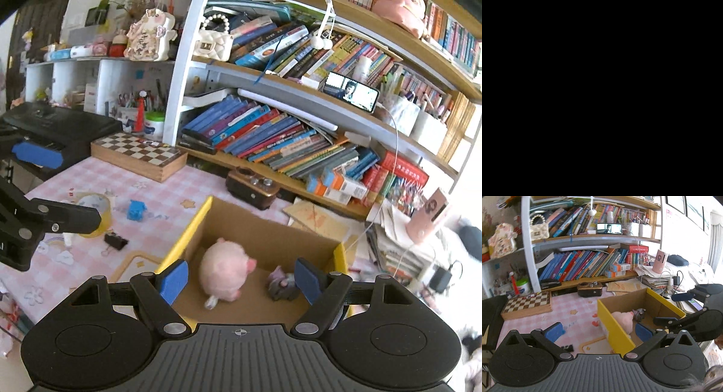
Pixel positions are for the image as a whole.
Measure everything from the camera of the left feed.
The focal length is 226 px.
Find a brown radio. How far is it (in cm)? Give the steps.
Pixel: (251, 186)
Endpoints: (227, 175), (274, 198)
Apparent span = √((274 - 227)² + (198 - 175)²) = 52 px
Actual span ≈ 13.7 cm
Distance from the camera = focal length × actual span / apparent span = 226 × 13.7 / 52 = 59.5 cm
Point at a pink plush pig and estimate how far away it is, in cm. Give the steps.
Pixel: (224, 278)
Endpoints: (199, 264), (242, 286)
Apparent span = √((242 - 199)² + (286 - 264)²) = 48 px
Actual span ≈ 7.1 cm
Distance from the camera = focal length × actual span / apparent span = 226 × 7.1 / 48 = 33.4 cm
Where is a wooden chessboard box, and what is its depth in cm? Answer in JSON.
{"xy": [139, 152], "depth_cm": 57.8}
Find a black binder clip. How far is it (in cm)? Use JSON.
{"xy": [116, 240], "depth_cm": 35.7}
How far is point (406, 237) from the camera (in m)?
0.501
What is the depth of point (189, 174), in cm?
64.4
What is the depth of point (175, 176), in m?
0.613
